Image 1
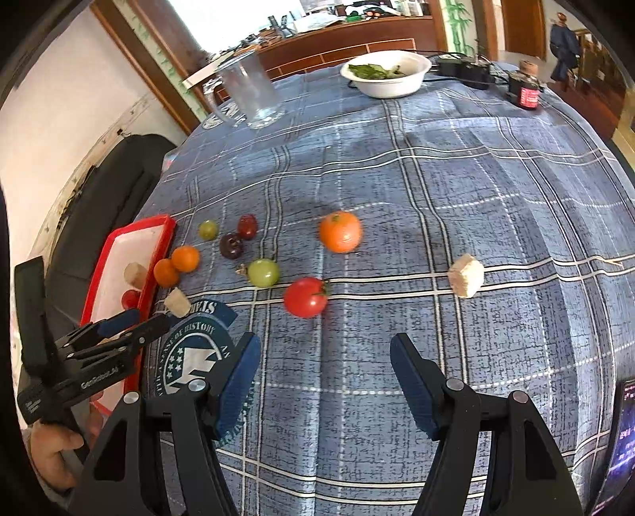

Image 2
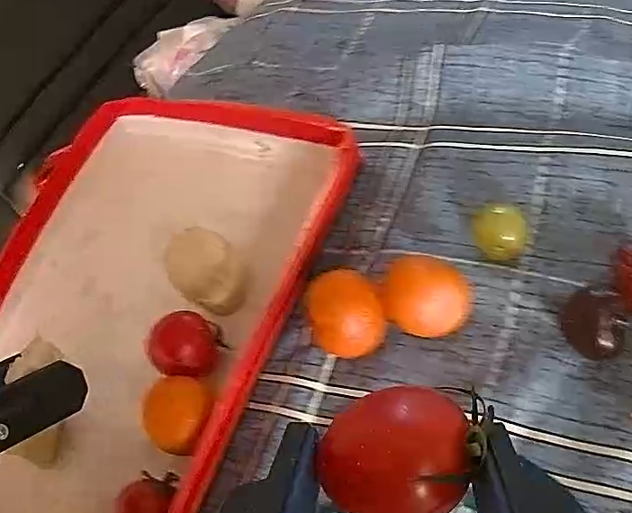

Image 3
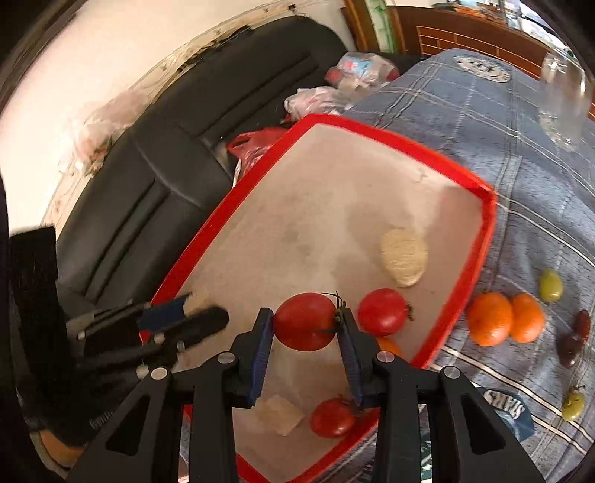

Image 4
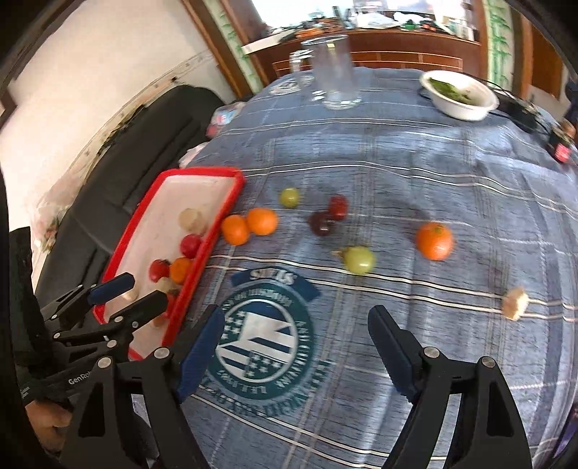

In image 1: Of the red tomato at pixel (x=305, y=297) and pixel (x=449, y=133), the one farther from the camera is pixel (x=449, y=133).
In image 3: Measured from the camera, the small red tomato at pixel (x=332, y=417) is 4.6 inches away.
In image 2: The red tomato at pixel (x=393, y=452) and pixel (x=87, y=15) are 42.8 inches apart.
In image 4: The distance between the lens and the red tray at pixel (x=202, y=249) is 9.8 inches.
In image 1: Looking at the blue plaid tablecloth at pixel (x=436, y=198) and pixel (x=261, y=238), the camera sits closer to the blue plaid tablecloth at pixel (x=436, y=198).
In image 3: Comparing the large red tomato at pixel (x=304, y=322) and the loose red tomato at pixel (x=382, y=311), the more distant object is the loose red tomato.
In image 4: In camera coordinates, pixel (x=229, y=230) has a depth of 9.7 inches.
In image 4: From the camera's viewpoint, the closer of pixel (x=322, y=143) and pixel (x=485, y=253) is pixel (x=485, y=253).
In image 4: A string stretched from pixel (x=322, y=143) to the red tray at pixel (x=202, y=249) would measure 8.7 inches.
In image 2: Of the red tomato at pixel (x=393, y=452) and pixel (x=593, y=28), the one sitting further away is pixel (x=593, y=28).
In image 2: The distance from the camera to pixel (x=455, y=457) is 3.9 inches.
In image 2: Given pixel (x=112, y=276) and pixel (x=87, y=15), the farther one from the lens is pixel (x=87, y=15).
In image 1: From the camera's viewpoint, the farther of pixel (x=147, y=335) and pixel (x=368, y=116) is pixel (x=368, y=116).
